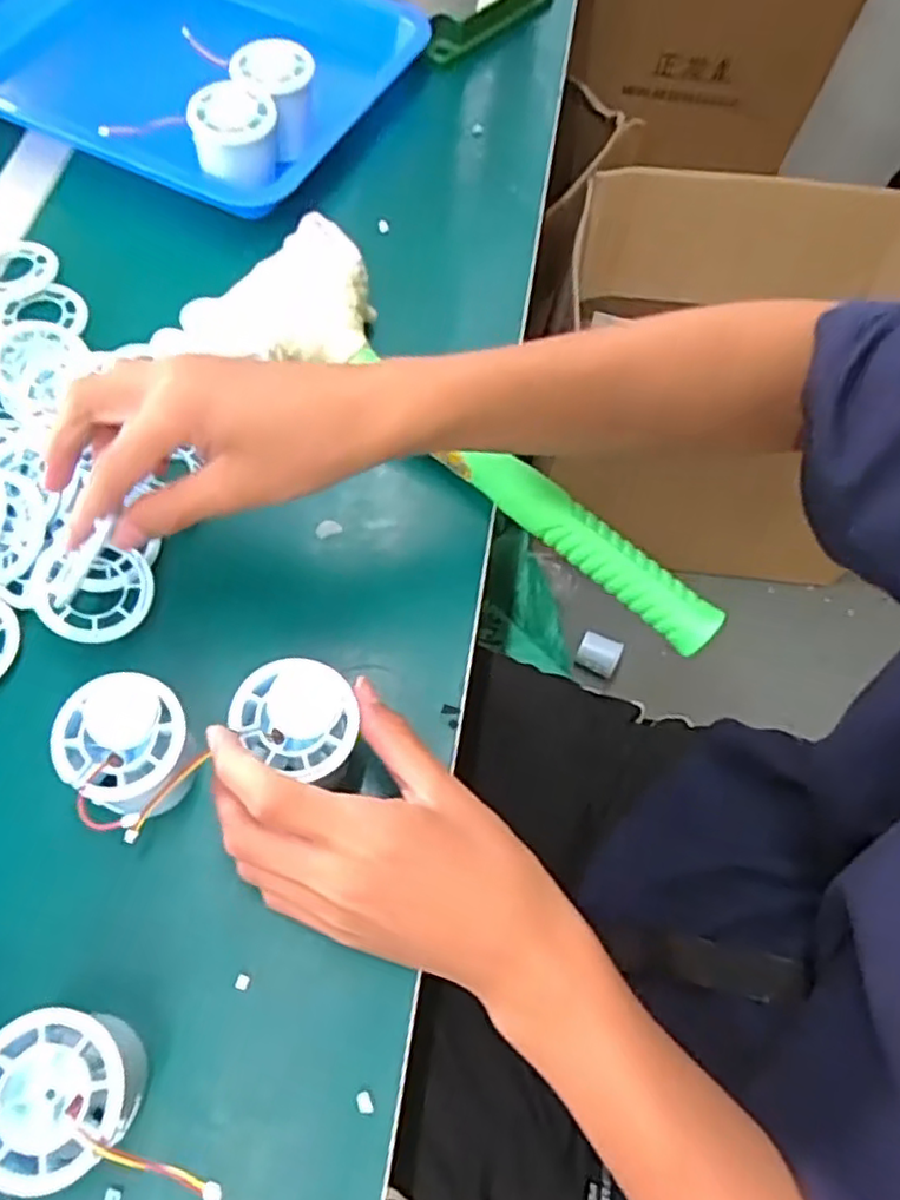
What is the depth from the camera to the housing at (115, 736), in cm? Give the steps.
Opposite edges: (119, 671), (119, 815)
Actual size across the view ≈ 6.6 cm
Size in the image = 815 − 671 = 144 px
Focal length ≈ 780 px
Distance = focal length × actual size ÷ size in the image = 780 × 6.6 ÷ 144 = 35.8 cm
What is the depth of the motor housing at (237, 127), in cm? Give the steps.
Opposite edges: (232, 80), (233, 185)
Actual size across the view ≈ 7.1 cm
Size in the image = √((233 − 232)² + (185 − 80)²) = 105 px
Distance = focal length × actual size ÷ size in the image = 780 × 7.1 ÷ 105 = 52.7 cm
